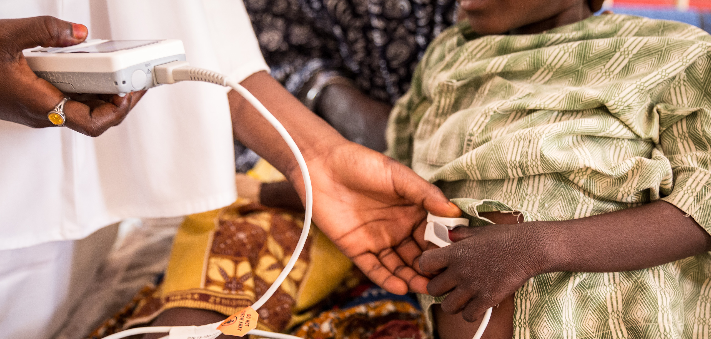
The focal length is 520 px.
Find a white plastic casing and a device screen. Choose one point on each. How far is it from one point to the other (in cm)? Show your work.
White plastic casing: at (104, 65), depth ~ 40.9 cm
Device screen: at (111, 46), depth ~ 44.6 cm
Gap across the image ~ 2.7 cm
Depth gap = 44.6 - 40.9 = 3.7 cm
Total distance = sqrt(gap across the image**2 + depth gap**2) = sqrt(2.7**2 + 3.7**2) = 4.6 cm
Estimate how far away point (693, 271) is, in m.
0.524
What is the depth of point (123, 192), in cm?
58.1
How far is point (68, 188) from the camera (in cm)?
55.0
